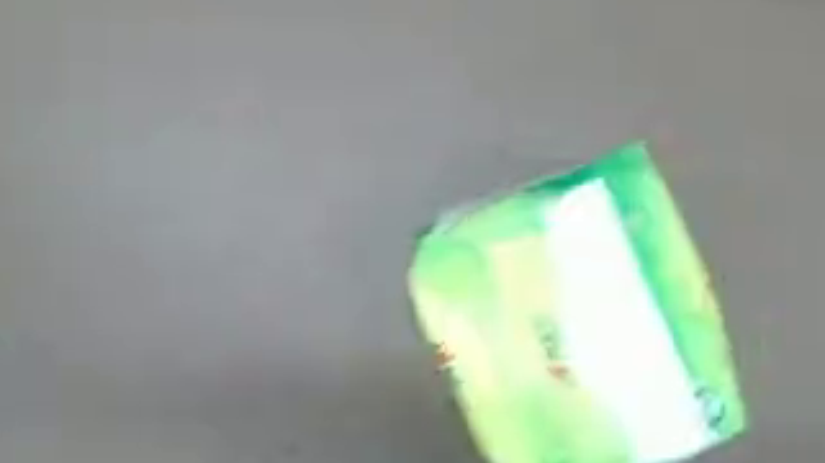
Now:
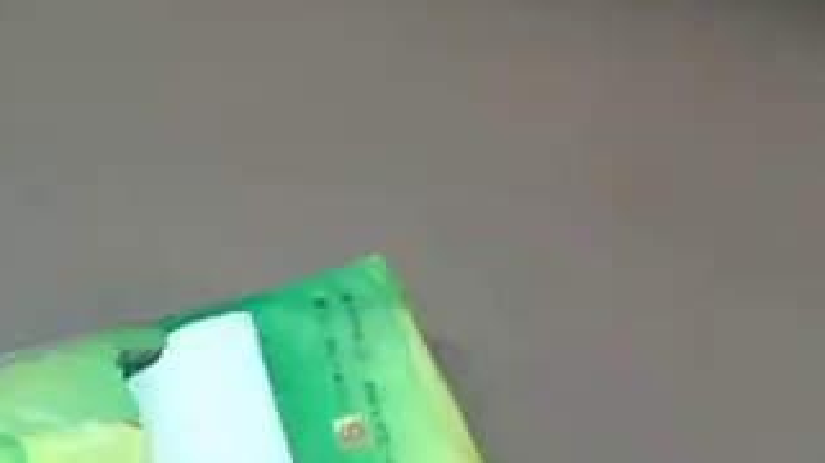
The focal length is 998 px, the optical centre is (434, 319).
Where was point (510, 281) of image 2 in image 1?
[679, 138]
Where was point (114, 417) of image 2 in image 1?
[531, 231]
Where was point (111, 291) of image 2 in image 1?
[469, 164]
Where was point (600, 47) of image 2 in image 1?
out of view
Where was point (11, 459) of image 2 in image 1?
[478, 254]
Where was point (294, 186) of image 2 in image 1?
[558, 96]
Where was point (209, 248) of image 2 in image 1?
[517, 135]
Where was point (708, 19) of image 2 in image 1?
out of view
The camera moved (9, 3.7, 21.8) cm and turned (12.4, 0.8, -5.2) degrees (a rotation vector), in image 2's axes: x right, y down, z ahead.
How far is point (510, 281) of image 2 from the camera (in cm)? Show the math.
In image 1: (679, 138)
Lens distortion: small
Without the rotation = (679, 138) rotated by (-12.4, -0.8, 5.2) degrees = (667, 378)
Parallax in x = 667 - 510 = 157 px
Pixels from centre = 667 - 434 = 233 px
Depth = (focal length × move right - pixels from centre × move ahead) / parallax = (998 × 9 - 233 × 21.8) / 157 = (8982 - 5079.4) / 157 = 3902.6 / 157 = 24.9 cm
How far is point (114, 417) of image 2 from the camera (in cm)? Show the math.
In image 1: (531, 231)
Lens distortion: small
Without the rotation = (531, 231) rotated by (-12.4, -0.8, 5.2) degrees = (515, 456)
Parallax in x = 515 - 114 = 401 px
Pixels from centre = 515 - 434 = 81 px
Depth = (focal length × move right - pixels from centre × move ahead) / parallax = (998 × 9 - 81 × 21.8) / 401 = (8982 - 1765.8) / 401 = 7216.2 / 401 = 18.0 cm
